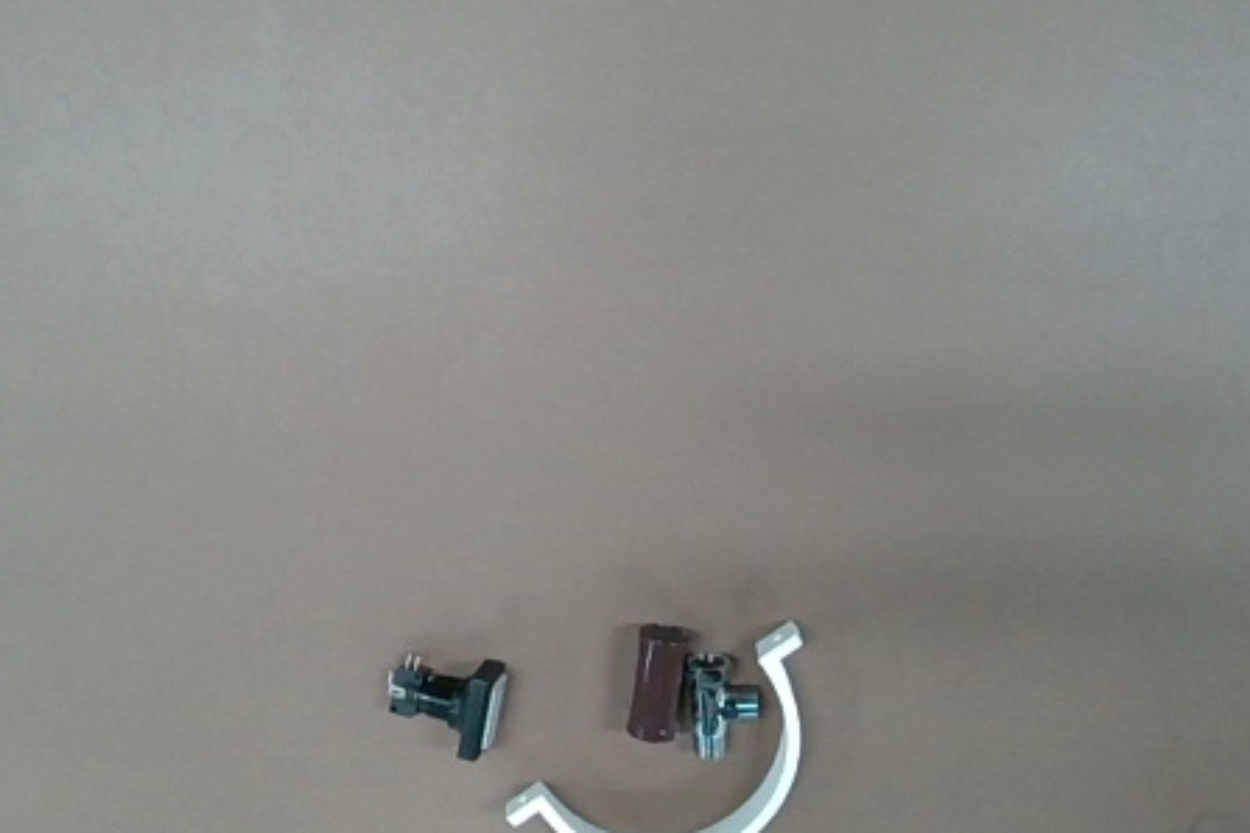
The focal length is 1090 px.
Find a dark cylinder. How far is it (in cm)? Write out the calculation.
Position in the image: (658, 683)
Opposite edges: (649, 742), (667, 628)
Size in pixels = sqrt((667 - 649)^2 + (742 - 628)^2) = 115 px
Physical size ≈ 6.5 cm
Distance from the camera = focal length * physical size / size in pixels = 1090 * 6.5 / 115 = 61.6 cm
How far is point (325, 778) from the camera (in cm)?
64.7
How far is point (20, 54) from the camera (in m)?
0.568
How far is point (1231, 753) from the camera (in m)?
0.621
